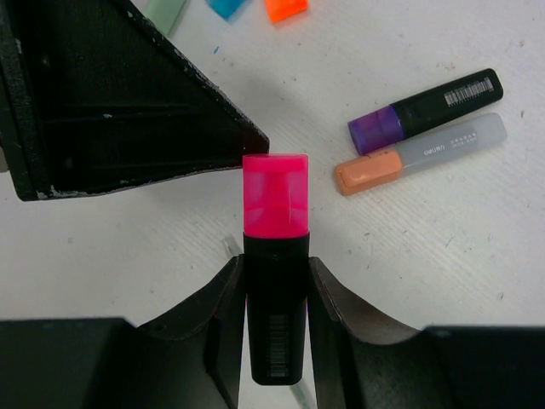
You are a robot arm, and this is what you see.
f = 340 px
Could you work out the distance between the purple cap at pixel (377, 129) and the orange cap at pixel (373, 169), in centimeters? 2.9 centimeters
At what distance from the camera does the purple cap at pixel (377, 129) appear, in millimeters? 234 millimeters
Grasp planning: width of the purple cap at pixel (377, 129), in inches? 1.4 inches
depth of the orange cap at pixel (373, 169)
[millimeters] 231 millimeters
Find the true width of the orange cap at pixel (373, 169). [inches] 0.9 inches
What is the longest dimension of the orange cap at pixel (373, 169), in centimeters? 4.6 centimeters
